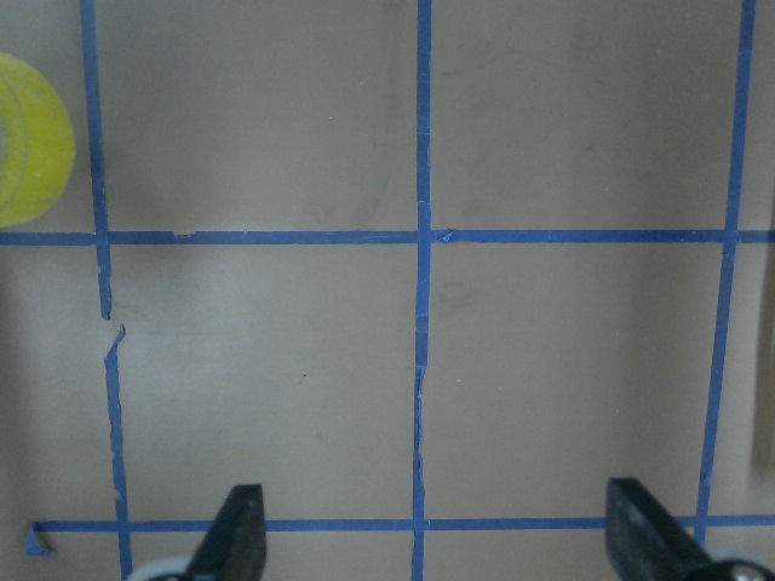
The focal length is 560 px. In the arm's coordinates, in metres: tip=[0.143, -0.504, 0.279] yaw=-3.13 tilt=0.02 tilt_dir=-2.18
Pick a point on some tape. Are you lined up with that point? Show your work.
Tape: pixel (39, 142)
Going straight down, the gripper lands at: (401, 331)
Offset right in the image ≈ -0.223 m
Offset up in the image ≈ 0.137 m
Image right, in the arm's axes = (cos(yaw), sin(yaw)) = (cos(-3.13), sin(-3.13)) = (-1.000, -0.012)
Image up, in the arm's axes = (-sin(yaw), cos(yaw)) = (0.012, -1.000)
Move = offset right × image right + offset up × image up = -0.223 × (-1.000, -0.012) + 0.137 × (0.012, -1.000) = (0.225, -0.134) m
Target = tip + move = (0.143, -0.504) + (0.225, -0.134) = (0.368, -0.638) m
Distance to move = √(0.225² + (-0.134)²) = 0.262 m
Lined up (within 0.02 m)? 0.262 ≥ 0.02, so no
